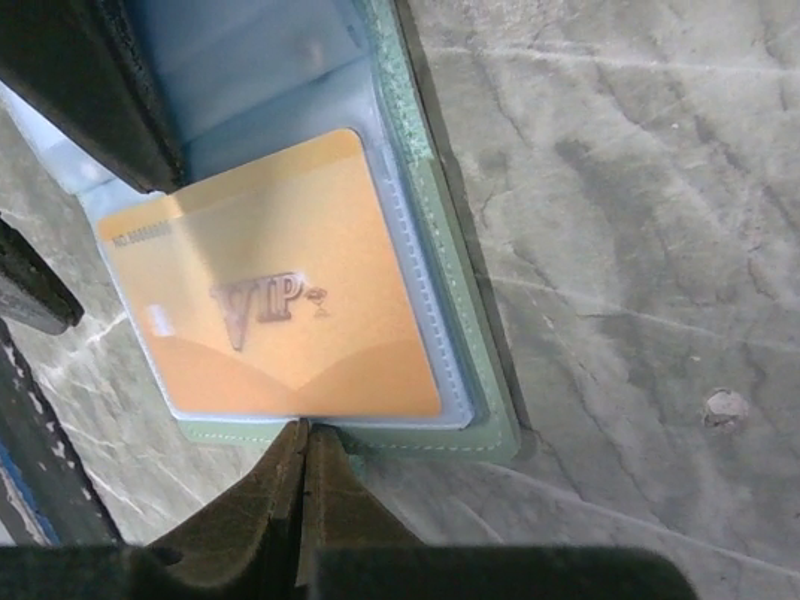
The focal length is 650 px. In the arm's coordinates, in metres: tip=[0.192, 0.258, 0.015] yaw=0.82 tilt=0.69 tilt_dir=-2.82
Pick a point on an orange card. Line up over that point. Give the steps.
Orange card: at (254, 260)
Spot straight below the gripper: (326, 421)
Error right in the picture ≈ -0.012 m
Error up in the picture ≈ 0.041 m
Picture right, in the arm's axes = (cos(yaw), sin(yaw)) = (cos(0.82), sin(0.82)) = (0.682, 0.731)
Picture up, in the arm's axes = (-sin(yaw), cos(yaw)) = (-0.731, 0.682)
Move = error right * picture right + error up * picture up = -0.012 * (0.682, 0.731) + 0.041 * (-0.731, 0.682) = (-0.038, 0.019) m
Goal = tip + move = (0.192, 0.258) + (-0.038, 0.019) = (0.154, 0.277) m
Length of the move = sqrt((-0.038)^2 + 0.019^2) = 0.042 m
Lined up before the move (within 0.02 m)? 0.042 >= 0.02, so no
